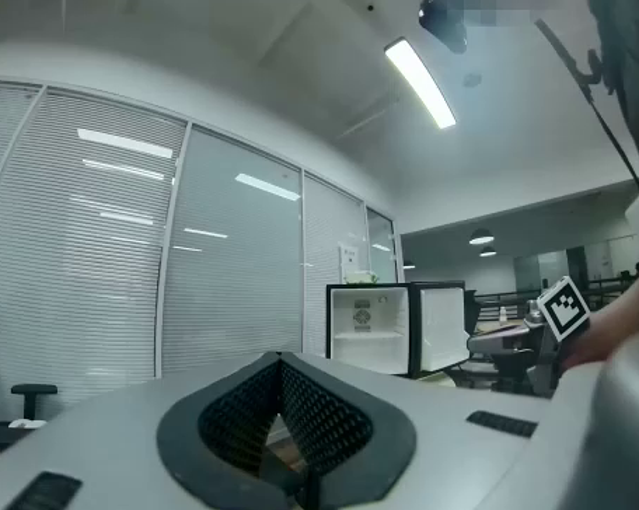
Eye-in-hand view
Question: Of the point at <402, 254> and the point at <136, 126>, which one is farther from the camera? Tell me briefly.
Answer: Looks like the point at <402, 254>.

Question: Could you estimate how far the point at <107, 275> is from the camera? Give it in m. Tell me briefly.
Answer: Roughly 0.77 metres.

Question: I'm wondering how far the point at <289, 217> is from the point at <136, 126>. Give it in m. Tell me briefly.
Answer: Approximately 1.37 metres.

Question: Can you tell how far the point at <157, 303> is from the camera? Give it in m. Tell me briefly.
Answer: 0.95 metres or so.

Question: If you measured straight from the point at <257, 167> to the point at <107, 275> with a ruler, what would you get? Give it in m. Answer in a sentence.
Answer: It's about 1.35 metres.

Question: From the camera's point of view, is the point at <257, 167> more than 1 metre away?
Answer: Yes.

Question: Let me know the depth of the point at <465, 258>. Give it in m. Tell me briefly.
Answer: Estimated at 3.58 metres.

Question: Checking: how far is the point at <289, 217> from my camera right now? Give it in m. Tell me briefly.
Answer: Roughly 1.80 metres from the viewpoint.

